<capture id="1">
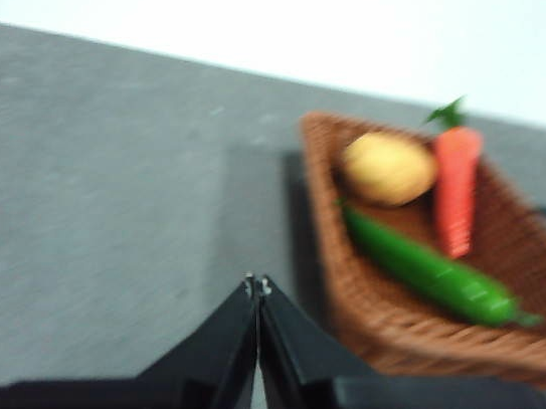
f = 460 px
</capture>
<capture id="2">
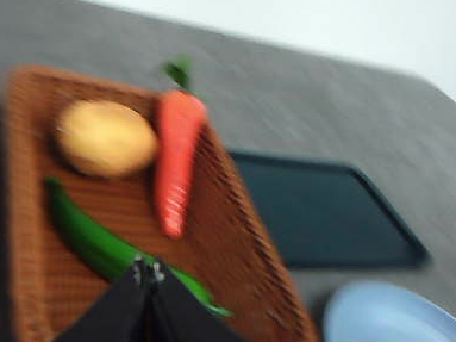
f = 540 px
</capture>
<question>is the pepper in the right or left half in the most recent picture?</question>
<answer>left</answer>
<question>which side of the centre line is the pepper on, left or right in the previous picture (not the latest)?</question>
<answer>right</answer>
